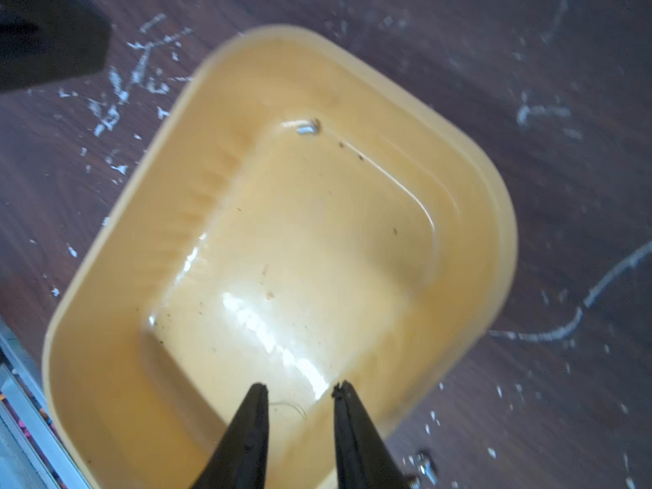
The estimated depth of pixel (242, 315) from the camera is 0.194 m.
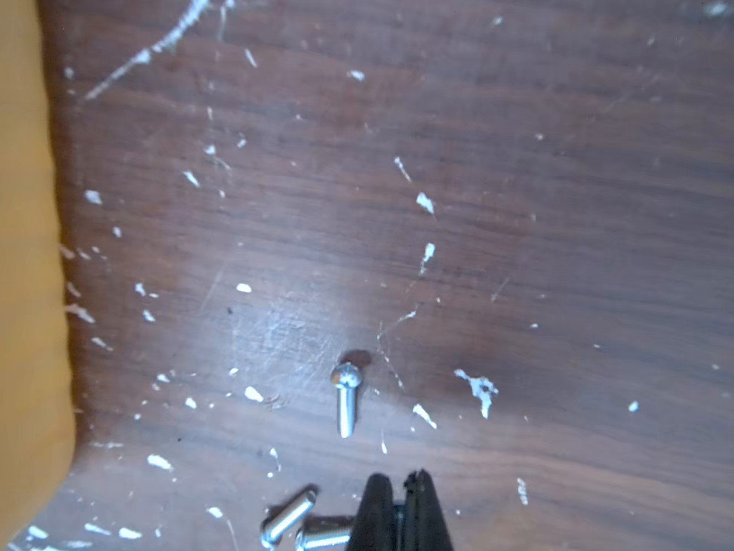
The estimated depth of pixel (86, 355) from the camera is 0.130 m.
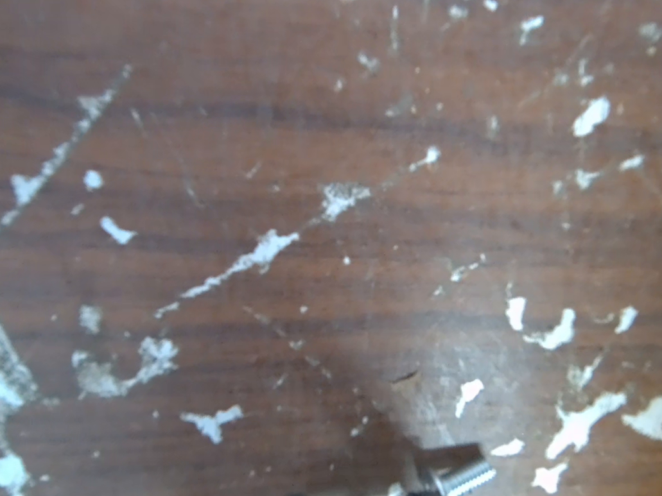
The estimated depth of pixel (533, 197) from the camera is 0.086 m.
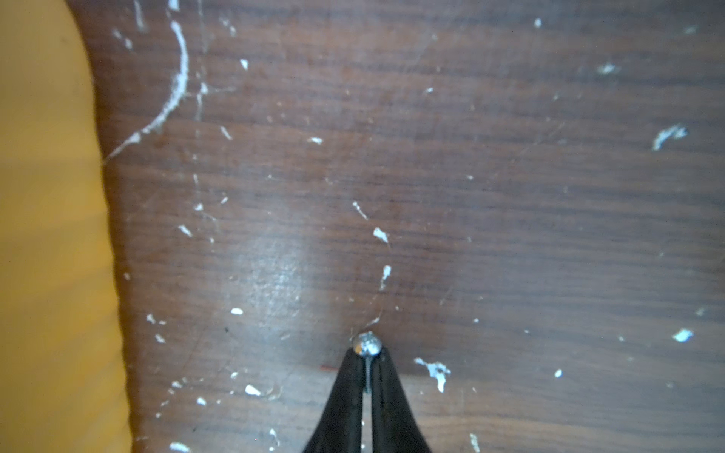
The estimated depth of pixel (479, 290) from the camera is 0.091 m.
